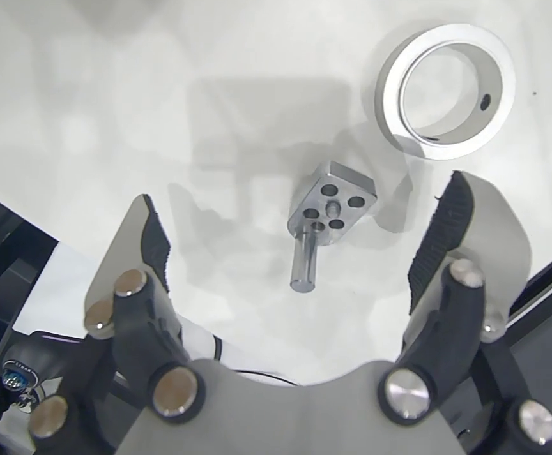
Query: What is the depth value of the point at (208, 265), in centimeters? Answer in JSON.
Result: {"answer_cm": 16.0}
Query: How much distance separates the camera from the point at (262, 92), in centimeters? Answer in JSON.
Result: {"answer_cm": 11.8}
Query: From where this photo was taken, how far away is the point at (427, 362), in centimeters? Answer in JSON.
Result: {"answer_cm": 6.7}
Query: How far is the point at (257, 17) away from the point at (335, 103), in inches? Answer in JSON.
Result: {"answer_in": 1.7}
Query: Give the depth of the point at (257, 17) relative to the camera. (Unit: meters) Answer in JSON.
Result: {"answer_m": 0.105}
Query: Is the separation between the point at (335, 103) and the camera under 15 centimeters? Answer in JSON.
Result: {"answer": true}
